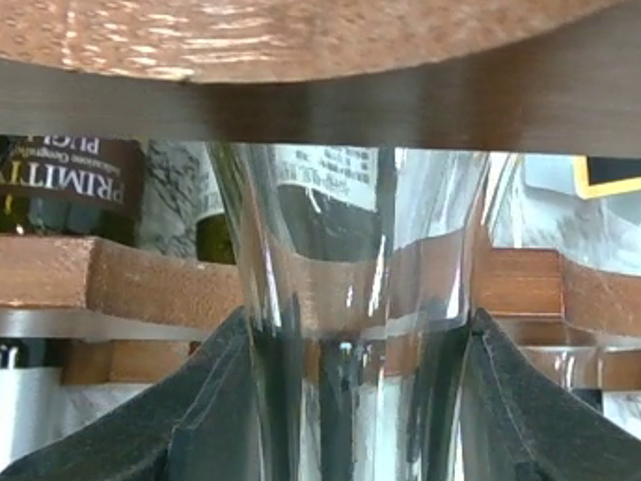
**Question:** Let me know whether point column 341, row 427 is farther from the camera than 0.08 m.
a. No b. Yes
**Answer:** b

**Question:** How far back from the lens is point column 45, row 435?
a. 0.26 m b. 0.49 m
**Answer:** a

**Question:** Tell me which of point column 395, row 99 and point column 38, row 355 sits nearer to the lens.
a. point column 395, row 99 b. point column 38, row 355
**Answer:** a

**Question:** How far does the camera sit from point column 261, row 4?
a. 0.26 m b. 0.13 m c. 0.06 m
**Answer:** c

